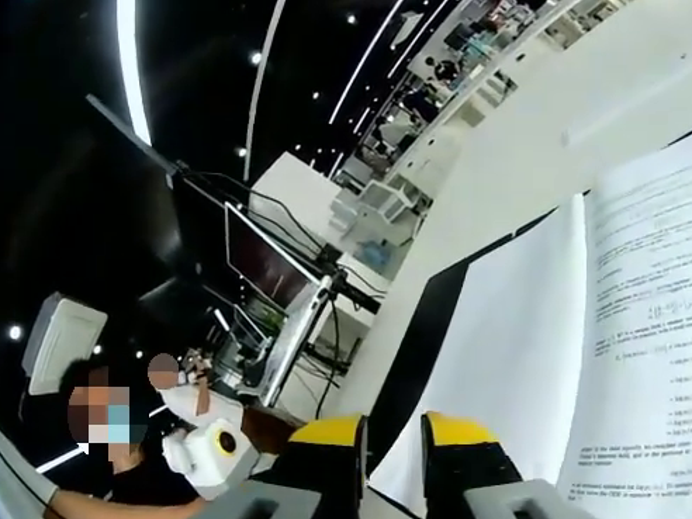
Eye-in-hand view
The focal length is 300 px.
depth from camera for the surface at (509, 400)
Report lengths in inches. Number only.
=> 6.6
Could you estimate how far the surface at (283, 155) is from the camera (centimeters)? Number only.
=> 488.8
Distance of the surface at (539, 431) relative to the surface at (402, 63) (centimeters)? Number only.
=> 619.5
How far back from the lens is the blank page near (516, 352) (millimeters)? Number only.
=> 191
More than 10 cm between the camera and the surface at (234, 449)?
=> Yes.
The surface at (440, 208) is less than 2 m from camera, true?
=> Yes.
